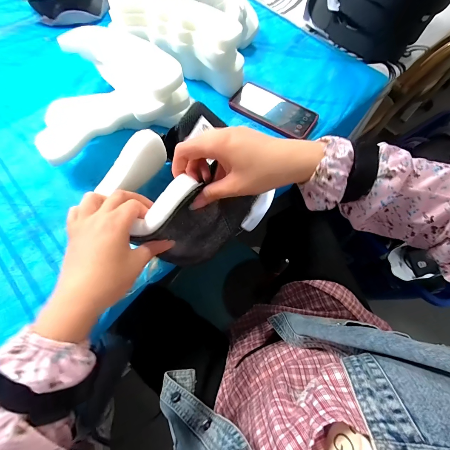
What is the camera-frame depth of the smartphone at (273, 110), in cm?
48.8
